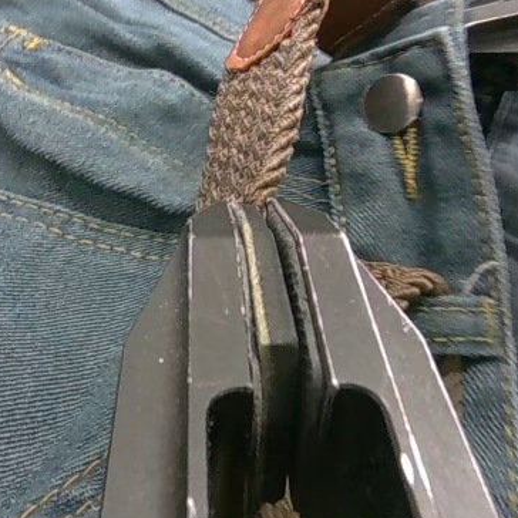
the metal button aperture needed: 0.016 m
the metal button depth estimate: 0.150 m
